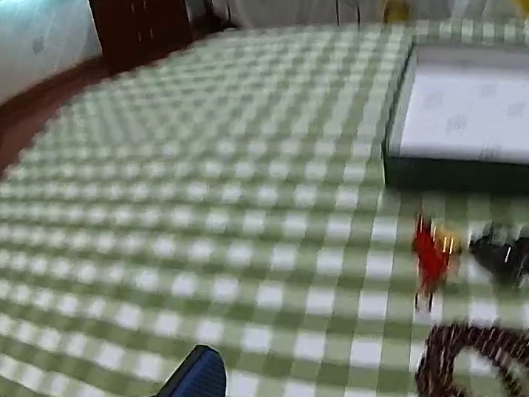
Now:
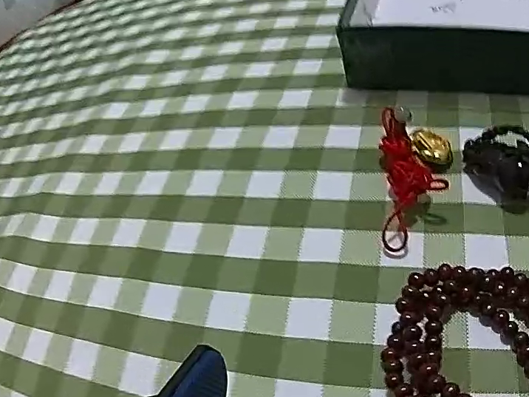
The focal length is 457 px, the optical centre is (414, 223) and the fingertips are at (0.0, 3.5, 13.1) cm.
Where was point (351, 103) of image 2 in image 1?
[389, 201]
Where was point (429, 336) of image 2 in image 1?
[445, 363]
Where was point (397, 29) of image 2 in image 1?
[425, 158]
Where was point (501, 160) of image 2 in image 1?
[495, 251]
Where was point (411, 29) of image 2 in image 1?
[436, 159]
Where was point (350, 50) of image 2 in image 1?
[387, 163]
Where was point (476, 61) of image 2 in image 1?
[484, 177]
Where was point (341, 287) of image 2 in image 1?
[387, 335]
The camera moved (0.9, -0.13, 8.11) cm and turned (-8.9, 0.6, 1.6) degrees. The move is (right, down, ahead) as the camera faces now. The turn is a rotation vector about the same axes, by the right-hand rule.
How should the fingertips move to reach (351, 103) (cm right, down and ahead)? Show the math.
Same point in image 1: (389, 201)
Lens distortion: small
Without the rotation = (389, 201) rotated by (8.9, -0.6, -1.6) degrees = (382, 129)
Parallax in x = 382 - 351 = 31 px
Pixels from centre = 382 - 414 = -32 px
Depth = (focal length · move right - pixels from centre · move ahead) / parallax = (457 · 0.9 - (-32) · 8.11) / 31 = (411.3 - (-259.52)) / 31 = 670.82 / 31 = 21.6 cm
Right of the camera ≈ -3.1 cm
Down from the camera ≈ -5.8 cm
From the fingertips = (right, down, depth) - fingertips = (-3.1, -5.8, 21.6) - (0.0, 3.5, 13.1) = (-3.1, -9.3, 8.5) cm
Would closing now pinch that exact spot? no
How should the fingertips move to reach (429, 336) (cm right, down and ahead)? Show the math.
Same point in image 1: (445, 363)
Lens distortion: too large to triangulate
Estimated depth ≈ 13.3 cm
Right of the camera = (x - centre x) · depth / focal length = (429 - 414) · 13.3 / 457 = 0.4 cm
Down from the camera = (y - centre y) · depth / focal length = (336 - 223) · 13.3 / 457 = 3.3 cm
From the fingertips = (right, down, depth) - fingertips = (0.4, 3.3, 13.3) - (0.0, 3.5, 13.1) = (0.4, -0.2, 0.2) cm
Would closing now pinch that exact spot? yes
